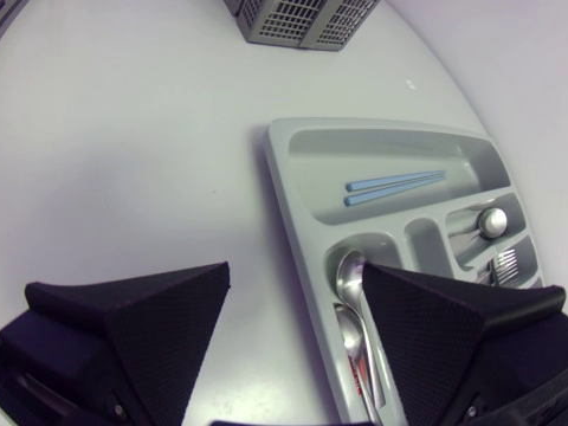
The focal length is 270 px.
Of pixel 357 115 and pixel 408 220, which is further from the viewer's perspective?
pixel 357 115

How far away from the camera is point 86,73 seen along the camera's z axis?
0.166m

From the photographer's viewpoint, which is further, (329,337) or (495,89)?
(495,89)

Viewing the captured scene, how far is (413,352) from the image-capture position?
0.066 m

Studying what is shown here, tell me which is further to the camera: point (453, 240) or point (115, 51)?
point (453, 240)

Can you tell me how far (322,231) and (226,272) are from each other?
7.2 cm

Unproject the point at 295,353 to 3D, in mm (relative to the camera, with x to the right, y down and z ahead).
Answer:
(6, 91, 158)

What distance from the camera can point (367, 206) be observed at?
223 mm

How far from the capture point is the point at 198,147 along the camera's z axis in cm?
18.6

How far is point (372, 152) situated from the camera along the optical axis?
239 mm

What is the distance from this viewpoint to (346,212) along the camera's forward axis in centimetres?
21.2

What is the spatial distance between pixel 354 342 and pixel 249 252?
0.096 metres

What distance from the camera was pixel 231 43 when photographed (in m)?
0.243

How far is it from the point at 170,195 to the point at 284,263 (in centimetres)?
8.8

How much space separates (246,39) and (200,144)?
0.155 m

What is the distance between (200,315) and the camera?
84 millimetres

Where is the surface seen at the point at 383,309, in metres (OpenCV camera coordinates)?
(0.035, 0.034, 0.086)
